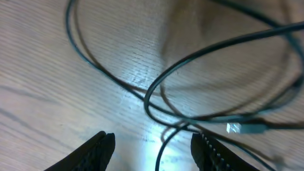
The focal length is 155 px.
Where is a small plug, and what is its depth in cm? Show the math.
Location: (240, 128)
Opposite edges: (226, 127), (267, 129)
Apparent size = sqrt((267 - 226)**2 + (129 - 127)**2) = 41 px
Actual size ~ 4.5 cm
Depth = focal length * actual size / apparent size = 155 * 4.5 / 41 = 17.0 cm
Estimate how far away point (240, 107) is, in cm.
17.2
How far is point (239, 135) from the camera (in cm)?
18.4
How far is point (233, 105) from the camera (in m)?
0.172
